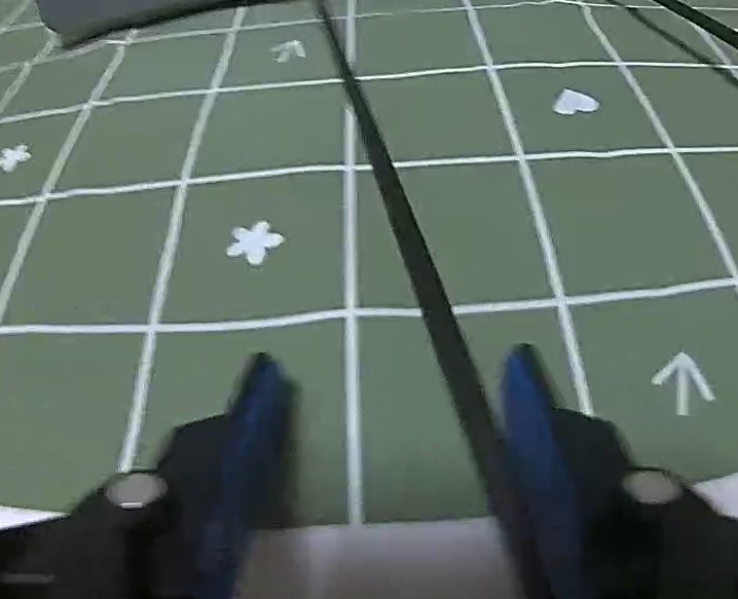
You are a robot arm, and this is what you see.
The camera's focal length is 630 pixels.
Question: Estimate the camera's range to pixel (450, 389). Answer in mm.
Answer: I'd say 131 millimetres.

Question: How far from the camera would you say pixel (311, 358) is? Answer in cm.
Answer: Depth: 13.8 centimetres.

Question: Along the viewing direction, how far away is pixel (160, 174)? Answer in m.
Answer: That's 0.182 metres.

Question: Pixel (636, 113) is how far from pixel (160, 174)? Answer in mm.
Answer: I'd say 152 millimetres.

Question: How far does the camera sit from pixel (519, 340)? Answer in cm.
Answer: Pixel (519, 340) sits about 13.7 centimetres away.

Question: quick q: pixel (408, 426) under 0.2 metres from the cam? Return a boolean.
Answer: true

